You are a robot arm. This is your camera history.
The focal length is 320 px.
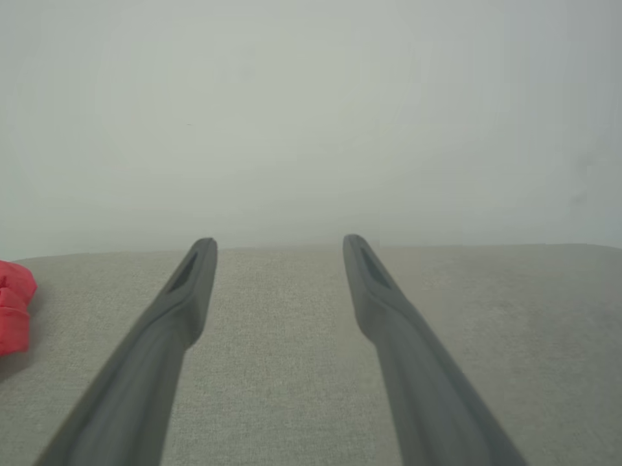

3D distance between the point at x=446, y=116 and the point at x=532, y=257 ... 29.9 centimeters.
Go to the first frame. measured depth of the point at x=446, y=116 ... 62.0 centimeters.
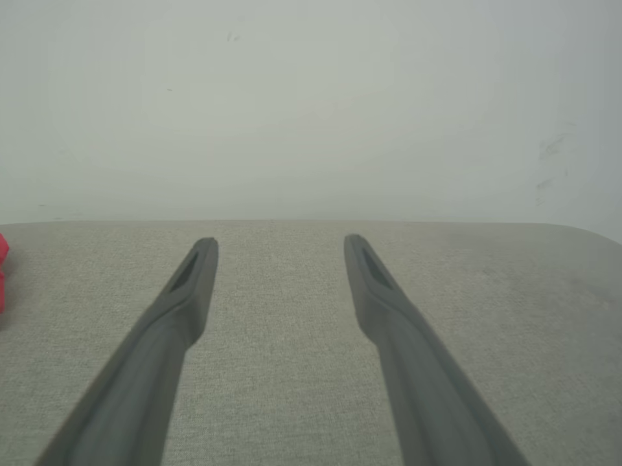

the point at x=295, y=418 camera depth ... 21.3 centimeters.
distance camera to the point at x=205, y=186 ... 62.9 centimeters.
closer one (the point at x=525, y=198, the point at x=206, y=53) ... The point at x=206, y=53.
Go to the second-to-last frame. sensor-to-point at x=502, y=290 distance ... 40.8 centimeters.
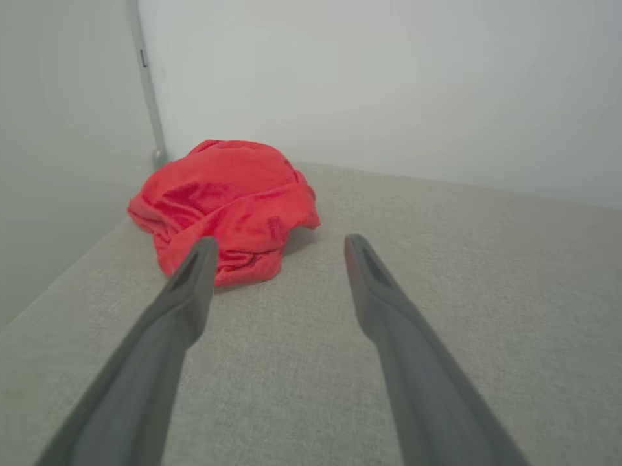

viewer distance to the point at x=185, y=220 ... 29.4 centimeters.
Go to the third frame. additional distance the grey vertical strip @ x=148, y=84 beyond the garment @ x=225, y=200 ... 38.4 centimeters.
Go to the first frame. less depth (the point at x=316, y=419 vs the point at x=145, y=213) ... The point at x=316, y=419.
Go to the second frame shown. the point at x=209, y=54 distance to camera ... 52.4 centimeters.
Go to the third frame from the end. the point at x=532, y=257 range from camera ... 50.2 centimeters.
